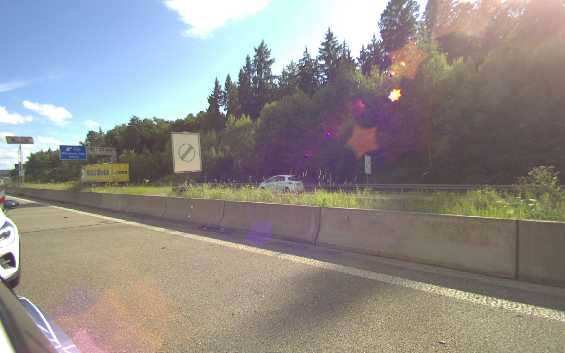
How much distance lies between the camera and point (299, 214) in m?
7.05

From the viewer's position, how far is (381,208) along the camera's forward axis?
6.31 metres

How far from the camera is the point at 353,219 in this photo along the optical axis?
19.9 ft

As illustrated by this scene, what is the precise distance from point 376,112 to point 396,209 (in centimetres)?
2211

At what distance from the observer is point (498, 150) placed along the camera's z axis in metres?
21.9

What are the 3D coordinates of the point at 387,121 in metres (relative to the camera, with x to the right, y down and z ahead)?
(11.02, -5.21, 29.45)

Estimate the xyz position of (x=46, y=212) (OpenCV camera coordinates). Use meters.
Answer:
(-11.42, 1.78, 14.49)

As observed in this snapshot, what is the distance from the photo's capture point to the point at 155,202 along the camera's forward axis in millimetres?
11760

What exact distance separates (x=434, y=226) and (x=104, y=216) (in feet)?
40.8

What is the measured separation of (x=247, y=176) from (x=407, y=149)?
22750 mm

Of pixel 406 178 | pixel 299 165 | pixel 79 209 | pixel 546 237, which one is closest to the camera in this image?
pixel 546 237

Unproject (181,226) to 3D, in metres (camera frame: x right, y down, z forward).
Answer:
(-3.14, 1.61, 9.58)

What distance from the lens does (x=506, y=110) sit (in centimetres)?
2069

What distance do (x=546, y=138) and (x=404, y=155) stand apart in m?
11.3

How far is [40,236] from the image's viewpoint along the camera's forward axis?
8002 mm

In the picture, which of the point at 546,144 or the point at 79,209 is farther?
the point at 546,144

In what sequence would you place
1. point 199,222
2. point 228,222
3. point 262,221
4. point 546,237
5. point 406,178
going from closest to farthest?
point 546,237
point 262,221
point 228,222
point 199,222
point 406,178

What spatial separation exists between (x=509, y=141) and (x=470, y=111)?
11.2ft

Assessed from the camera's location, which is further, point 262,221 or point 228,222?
point 228,222

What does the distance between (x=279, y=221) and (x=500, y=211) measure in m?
4.47

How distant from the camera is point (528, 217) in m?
4.49

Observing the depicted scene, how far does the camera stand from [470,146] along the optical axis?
2278 cm

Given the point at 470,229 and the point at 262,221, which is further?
the point at 262,221
